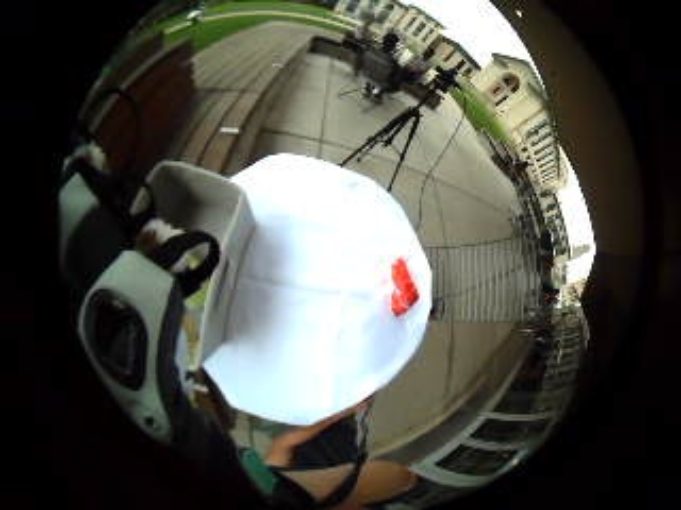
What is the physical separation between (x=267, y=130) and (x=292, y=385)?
1.878 metres

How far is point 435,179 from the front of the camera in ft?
5.926

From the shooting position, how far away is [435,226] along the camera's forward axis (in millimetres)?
1594

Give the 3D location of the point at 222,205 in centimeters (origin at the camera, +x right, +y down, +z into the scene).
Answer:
(-30.6, -10.1, 32.9)

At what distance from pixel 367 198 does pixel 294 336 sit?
0.452 m

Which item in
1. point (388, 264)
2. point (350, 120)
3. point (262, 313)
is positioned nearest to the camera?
point (262, 313)

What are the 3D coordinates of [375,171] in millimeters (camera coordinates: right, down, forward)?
(297, -746, 1502)

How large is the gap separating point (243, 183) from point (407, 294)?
1.832 feet

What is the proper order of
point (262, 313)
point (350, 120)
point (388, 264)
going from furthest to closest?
point (350, 120) → point (388, 264) → point (262, 313)

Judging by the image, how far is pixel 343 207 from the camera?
1.545ft

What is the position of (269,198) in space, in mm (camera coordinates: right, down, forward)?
(-208, -128, 403)

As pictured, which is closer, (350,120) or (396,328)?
(396,328)

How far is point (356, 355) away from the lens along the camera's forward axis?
397 millimetres

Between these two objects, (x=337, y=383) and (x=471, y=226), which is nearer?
(x=337, y=383)

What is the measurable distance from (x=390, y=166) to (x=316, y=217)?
1493 millimetres

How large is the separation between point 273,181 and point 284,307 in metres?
0.339

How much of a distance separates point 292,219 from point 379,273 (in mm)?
297

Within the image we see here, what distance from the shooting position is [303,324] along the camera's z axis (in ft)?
1.233

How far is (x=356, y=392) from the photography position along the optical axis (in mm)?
367

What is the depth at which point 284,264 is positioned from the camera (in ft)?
1.292

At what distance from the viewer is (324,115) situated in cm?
151.0

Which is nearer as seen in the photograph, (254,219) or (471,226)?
(254,219)

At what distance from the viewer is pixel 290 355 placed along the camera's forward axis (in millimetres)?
345
